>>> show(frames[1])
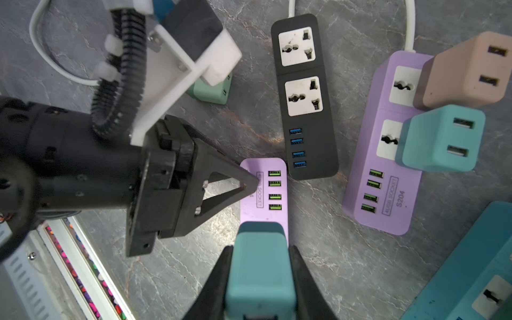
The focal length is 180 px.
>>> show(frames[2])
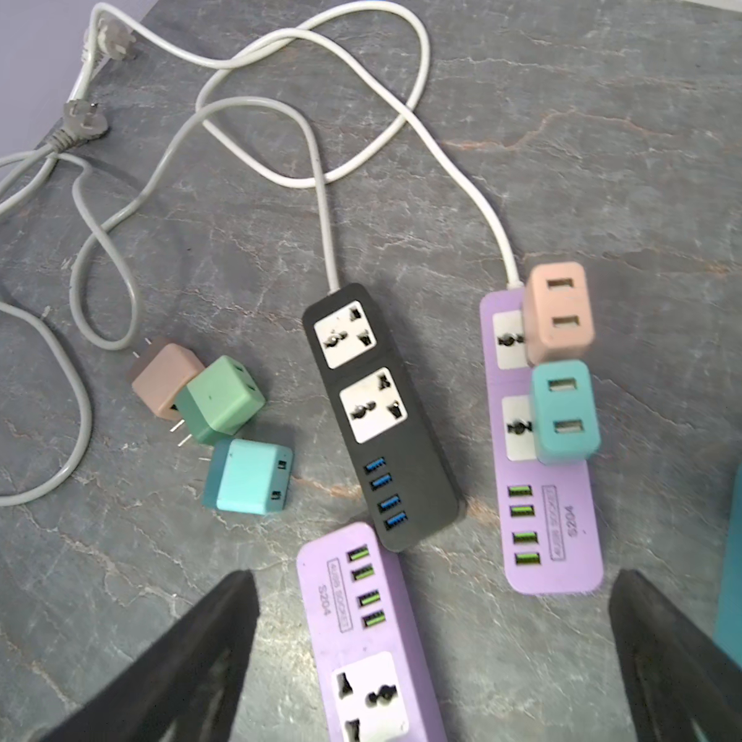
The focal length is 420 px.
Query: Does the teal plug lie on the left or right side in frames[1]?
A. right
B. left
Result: A
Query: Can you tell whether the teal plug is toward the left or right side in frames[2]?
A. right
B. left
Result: B
